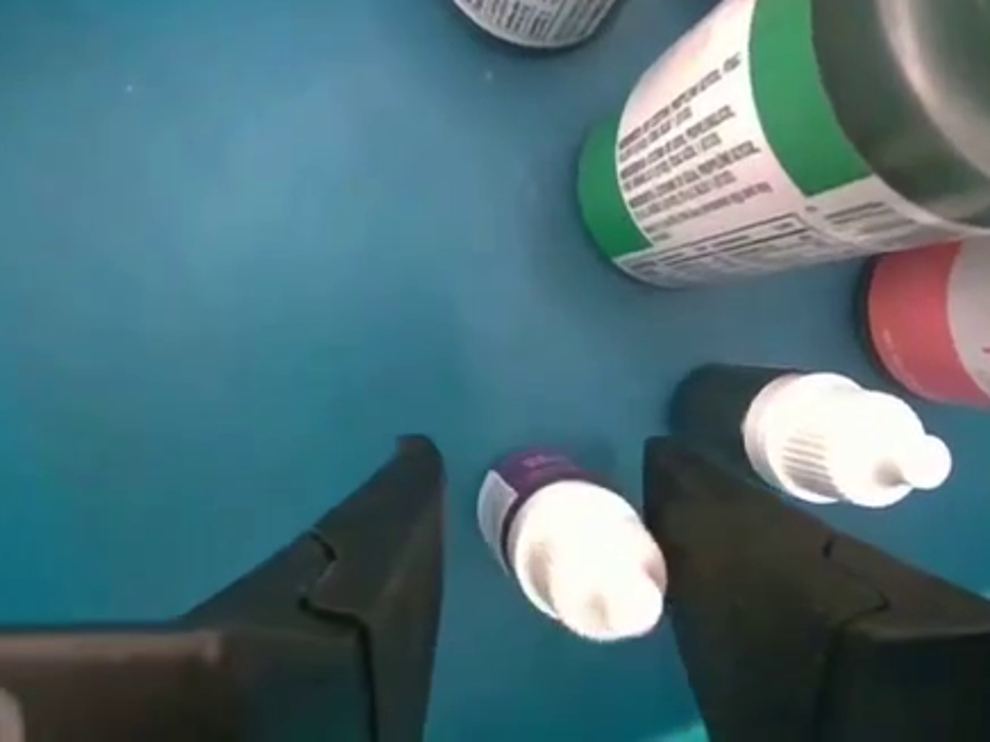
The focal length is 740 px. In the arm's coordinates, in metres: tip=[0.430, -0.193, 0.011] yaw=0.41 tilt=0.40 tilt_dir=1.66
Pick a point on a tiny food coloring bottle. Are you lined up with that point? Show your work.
Tiny food coloring bottle: at (568, 547)
Spot straight below the gripper: (545, 461)
Offset right in the picture ≈ -0.003 m
Offset up in the picture ≈ -0.006 m
Picture right, in the arm's axes = (cos(yaw), sin(yaw)) = (cos(0.41), sin(0.41)) = (0.917, 0.399)
Picture up, in the arm's axes = (-sin(yaw), cos(yaw)) = (-0.399, 0.917)
Move = offset right × picture right + offset up × picture up = -0.003 × (0.917, 0.399) + (-0.006) × (-0.399, 0.917) = (0.000, -0.007) m
Goal = tip + move = (0.430, -0.193) + (0.000, -0.007) = (0.430, -0.200) m
Distance to move = √(0.000² + (-0.007)²) = 0.007 m
Lined up (within 0.02 m)? 0.007 < 0.02, so yes
